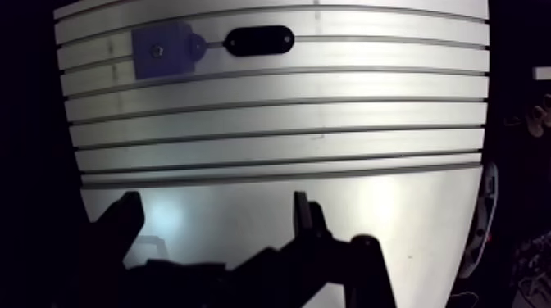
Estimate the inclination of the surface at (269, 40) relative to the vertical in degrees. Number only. 88
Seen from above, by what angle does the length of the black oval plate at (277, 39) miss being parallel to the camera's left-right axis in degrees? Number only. 3
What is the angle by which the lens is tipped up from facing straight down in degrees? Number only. 17
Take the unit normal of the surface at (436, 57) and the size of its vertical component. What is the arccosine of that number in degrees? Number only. 0
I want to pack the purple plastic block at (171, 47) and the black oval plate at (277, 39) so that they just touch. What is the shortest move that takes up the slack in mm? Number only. 30
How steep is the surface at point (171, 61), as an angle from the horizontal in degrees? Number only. 2
